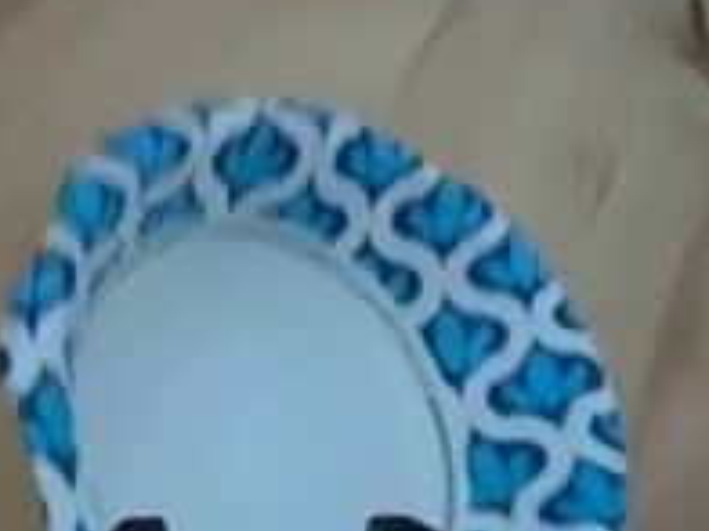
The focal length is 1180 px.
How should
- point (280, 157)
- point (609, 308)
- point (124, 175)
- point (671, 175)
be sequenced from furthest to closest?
point (671, 175), point (609, 308), point (280, 157), point (124, 175)

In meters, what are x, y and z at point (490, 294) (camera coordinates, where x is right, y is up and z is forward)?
(0.038, -0.009, 0.355)

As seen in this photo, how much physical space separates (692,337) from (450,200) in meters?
0.162

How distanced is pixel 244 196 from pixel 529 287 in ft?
0.285

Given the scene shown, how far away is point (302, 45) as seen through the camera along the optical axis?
41.7cm

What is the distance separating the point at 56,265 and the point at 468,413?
0.144 metres

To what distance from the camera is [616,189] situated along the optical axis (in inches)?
19.19

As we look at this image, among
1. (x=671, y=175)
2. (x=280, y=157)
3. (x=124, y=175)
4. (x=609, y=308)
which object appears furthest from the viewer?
(x=671, y=175)

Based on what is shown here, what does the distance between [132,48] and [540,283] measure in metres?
0.144

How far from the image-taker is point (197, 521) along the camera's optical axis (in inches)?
11.90

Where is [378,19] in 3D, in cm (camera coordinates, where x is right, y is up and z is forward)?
(0.7, 8.9, 44.7)

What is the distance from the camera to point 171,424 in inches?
12.30

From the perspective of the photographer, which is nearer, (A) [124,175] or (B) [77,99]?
(A) [124,175]

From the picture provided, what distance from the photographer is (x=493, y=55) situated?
47.8 cm

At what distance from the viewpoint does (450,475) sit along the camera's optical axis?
0.353 meters

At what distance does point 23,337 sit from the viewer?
0.250 metres

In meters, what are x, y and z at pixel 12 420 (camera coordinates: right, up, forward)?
(-0.087, -0.039, 0.289)

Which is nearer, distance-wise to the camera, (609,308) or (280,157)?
(280,157)

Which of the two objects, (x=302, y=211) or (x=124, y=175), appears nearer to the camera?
(x=124, y=175)

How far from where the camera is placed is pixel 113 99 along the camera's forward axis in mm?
355

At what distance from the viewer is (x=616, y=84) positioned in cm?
52.0

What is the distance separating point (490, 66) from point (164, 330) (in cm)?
20.4

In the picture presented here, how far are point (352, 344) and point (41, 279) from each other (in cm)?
12.3
